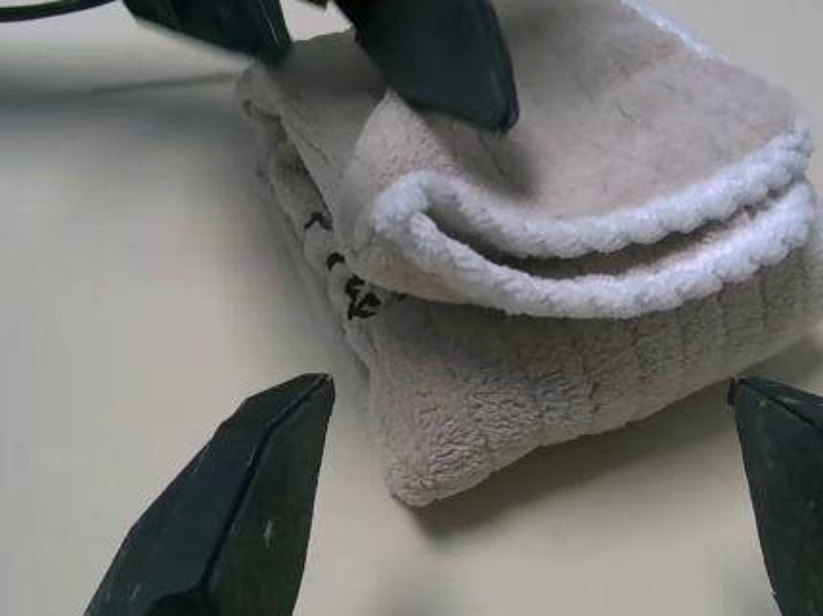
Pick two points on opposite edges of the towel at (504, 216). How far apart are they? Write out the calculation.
Physical size ~ 11.9 cm
Endpoints: (328, 289), (789, 101)
Size in the image = sqrt((789 - 328)**2 + (289 - 101)**2) = 498 px
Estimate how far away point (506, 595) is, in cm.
15.8
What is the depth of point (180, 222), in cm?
23.9
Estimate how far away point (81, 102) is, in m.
0.29
